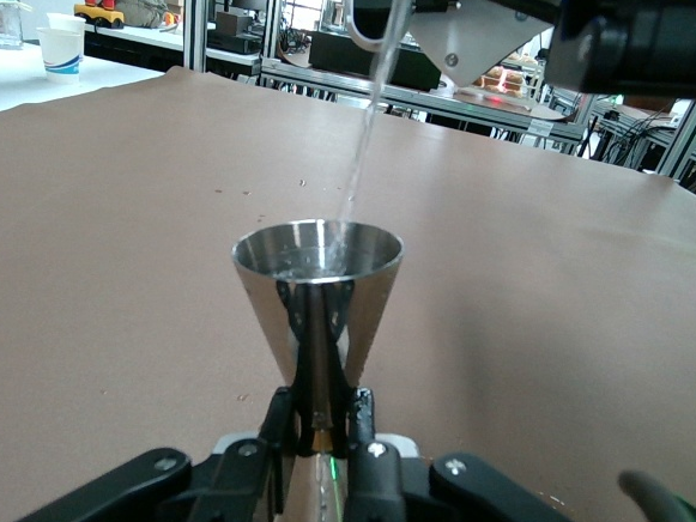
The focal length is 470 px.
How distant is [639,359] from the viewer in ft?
1.208

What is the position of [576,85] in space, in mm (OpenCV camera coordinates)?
(75, -57, 149)

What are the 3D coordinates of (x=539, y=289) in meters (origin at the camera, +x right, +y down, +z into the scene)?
(0.185, 0.027, 0.446)

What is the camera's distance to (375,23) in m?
0.230

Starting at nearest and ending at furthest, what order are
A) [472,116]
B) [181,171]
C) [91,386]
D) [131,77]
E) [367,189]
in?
[91,386]
[181,171]
[367,189]
[131,77]
[472,116]

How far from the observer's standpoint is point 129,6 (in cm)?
176.6

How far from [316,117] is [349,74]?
0.830 meters

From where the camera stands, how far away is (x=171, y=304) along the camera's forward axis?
0.322m

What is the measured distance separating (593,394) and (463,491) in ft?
0.868

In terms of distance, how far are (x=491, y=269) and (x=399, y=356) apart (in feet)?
0.627

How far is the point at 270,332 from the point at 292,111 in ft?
2.917

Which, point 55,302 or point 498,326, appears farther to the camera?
point 498,326

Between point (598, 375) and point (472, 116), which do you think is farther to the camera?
point (472, 116)

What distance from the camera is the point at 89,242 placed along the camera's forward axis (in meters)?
0.372

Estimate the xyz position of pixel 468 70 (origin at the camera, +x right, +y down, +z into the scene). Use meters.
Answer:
(0.061, -0.096, 0.230)

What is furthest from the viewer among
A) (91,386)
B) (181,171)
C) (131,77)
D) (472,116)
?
(472,116)

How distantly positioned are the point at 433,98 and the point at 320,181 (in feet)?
3.856

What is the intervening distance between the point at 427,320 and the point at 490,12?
22.0 centimetres

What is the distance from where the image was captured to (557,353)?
354mm

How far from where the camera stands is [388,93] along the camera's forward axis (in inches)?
63.93

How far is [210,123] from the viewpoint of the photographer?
2.452 ft

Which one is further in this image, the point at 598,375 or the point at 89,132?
the point at 89,132

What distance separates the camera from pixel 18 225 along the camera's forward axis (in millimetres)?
375
